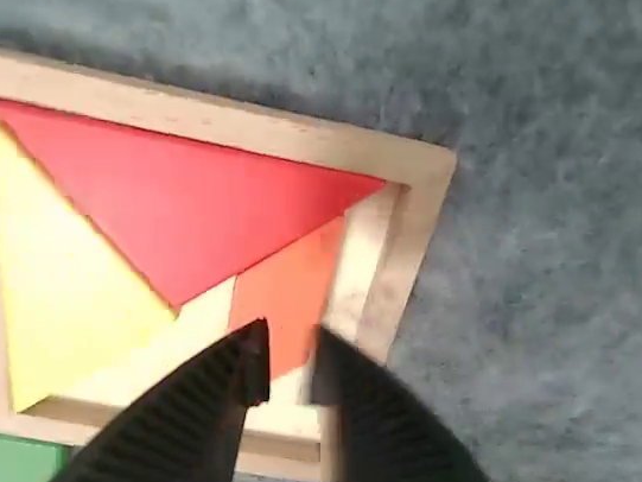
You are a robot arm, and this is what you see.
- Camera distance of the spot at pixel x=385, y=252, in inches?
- 5.7 in
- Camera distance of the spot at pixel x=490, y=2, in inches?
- 4.7 in
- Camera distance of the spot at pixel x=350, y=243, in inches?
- 5.8 in
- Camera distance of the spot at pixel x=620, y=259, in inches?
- 5.9 in
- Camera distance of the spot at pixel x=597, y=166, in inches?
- 5.4 in
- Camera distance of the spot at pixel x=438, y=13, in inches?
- 4.8 in
